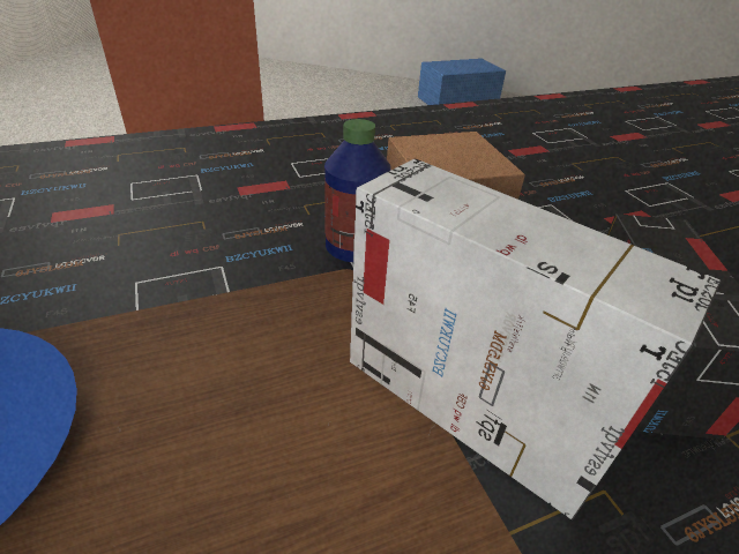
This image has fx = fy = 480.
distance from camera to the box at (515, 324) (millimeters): 266
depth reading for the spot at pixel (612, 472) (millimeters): 339
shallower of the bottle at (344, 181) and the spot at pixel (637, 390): spot at pixel (637, 390)
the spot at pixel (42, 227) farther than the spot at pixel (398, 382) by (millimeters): 166
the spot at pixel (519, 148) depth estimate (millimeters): 772
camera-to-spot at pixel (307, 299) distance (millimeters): 462
